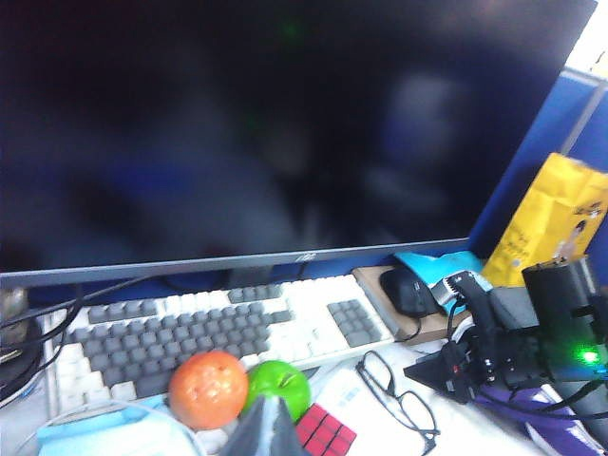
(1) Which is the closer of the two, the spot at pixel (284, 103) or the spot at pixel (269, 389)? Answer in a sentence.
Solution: Between the spot at pixel (284, 103) and the spot at pixel (269, 389), the one closer to the camera is the spot at pixel (284, 103).
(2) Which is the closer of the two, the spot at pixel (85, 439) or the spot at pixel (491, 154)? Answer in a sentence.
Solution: Between the spot at pixel (85, 439) and the spot at pixel (491, 154), the one closer to the camera is the spot at pixel (85, 439).
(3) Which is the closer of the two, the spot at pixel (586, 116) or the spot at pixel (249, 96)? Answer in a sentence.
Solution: Between the spot at pixel (586, 116) and the spot at pixel (249, 96), the one closer to the camera is the spot at pixel (249, 96).
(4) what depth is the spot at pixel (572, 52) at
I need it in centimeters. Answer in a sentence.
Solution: The depth of the spot at pixel (572, 52) is 53.1cm.
